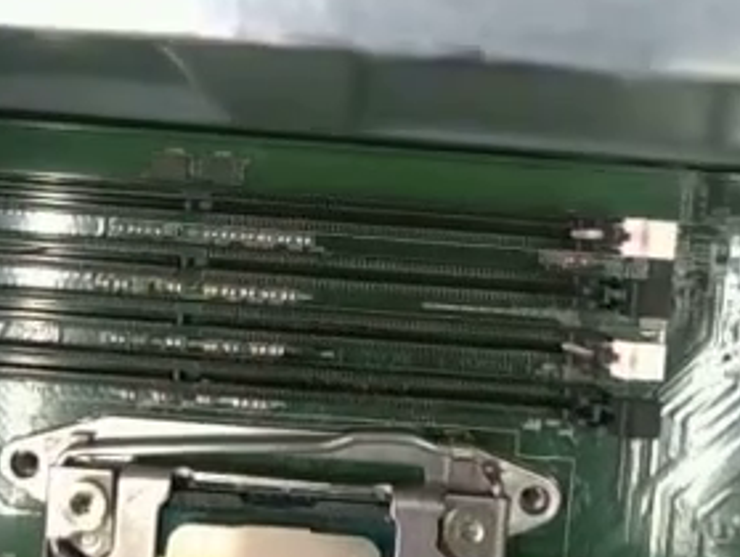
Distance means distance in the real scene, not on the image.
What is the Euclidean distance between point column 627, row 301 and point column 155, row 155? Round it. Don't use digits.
nine centimetres

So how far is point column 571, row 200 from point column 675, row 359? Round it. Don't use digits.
four centimetres

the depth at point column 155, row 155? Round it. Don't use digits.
nineteen centimetres

